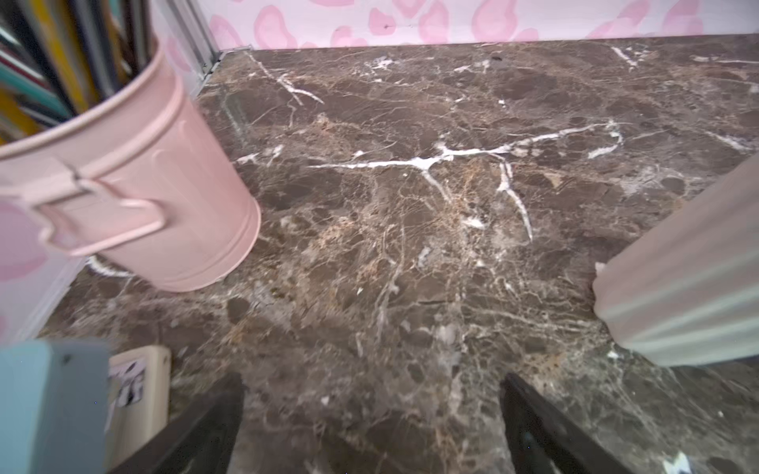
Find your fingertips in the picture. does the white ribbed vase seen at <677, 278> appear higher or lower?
higher
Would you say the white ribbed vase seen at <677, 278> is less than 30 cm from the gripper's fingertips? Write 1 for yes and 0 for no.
1
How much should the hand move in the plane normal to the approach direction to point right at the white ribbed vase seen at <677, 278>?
right by 12.5 cm, up by 2.5 cm
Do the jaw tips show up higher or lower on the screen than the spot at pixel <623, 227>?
lower
